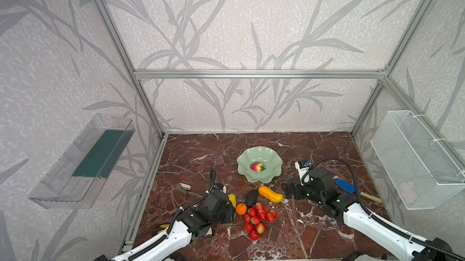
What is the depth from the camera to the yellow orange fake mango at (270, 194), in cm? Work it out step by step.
Edge pixels: (258, 189), (282, 199)
Physical span ≈ 11.9 cm
Span in pixels = sqrt((282 - 258)^2 + (199 - 189)^2) = 26 px
Focal length ≈ 200 px
Depth = focal length * physical span / span in pixels = 200 * 11.9 / 26 = 91.5 cm
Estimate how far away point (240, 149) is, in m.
1.159
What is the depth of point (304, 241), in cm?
84.1
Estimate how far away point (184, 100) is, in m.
1.102
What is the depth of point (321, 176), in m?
0.626
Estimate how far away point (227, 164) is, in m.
1.096
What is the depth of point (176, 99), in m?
1.092
